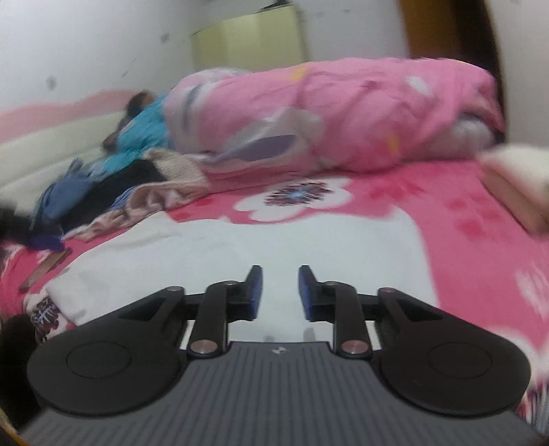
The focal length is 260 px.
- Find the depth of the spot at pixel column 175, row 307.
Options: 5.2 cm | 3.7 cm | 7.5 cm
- 7.5 cm
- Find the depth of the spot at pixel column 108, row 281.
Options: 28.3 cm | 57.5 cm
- 28.3 cm
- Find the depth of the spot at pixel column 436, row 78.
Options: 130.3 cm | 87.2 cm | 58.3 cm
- 58.3 cm
